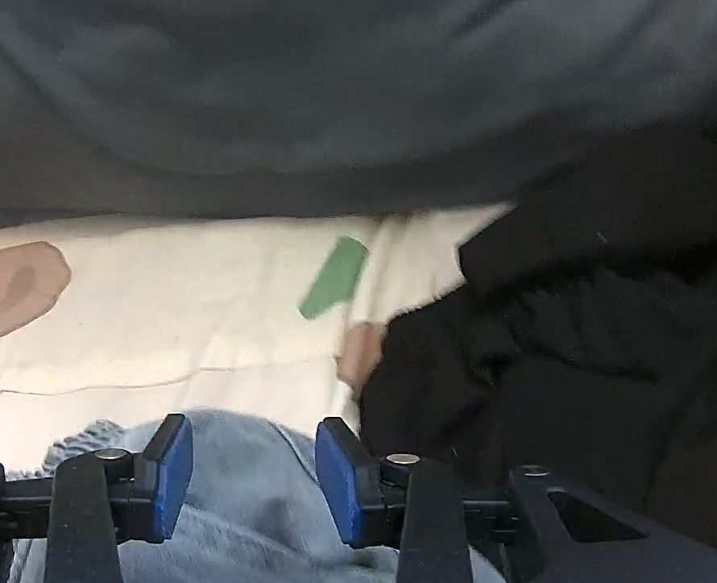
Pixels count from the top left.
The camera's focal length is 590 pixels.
Prompt: Give me the direct distance from the spot at pixel <171, 80> to the black garment at <633, 386>. Reply in plain English.
Response: About 263 millimetres, straight-line.

Prompt: Ranking the spot at pixel <635, 410> and the spot at pixel <36, 469> by distance from the camera, which comes out farther? Reply in plain English.
Response: The more distant is the spot at pixel <36, 469>.

Prompt: Where along the depth axis is the black garment at <633, 386>, counting from the camera? Reply in plain English.
Response: The camera is 221 millimetres from the black garment at <633, 386>.

Prompt: The spot at pixel <302, 297>: more than 150 millimetres from the lens or not? Write 1 for yes and 0 for no.
Response: 1

Prompt: Measure how much further back the spot at pixel <69, 302> is relative to the spot at pixel <362, 40>. Reply in plain English.
Response: The spot at pixel <69, 302> is 68 millimetres farther back.

Prompt: how far away is the spot at pixel <171, 80> from the camera in this shot
Reply in plain English.
Response: The depth is 287 millimetres.

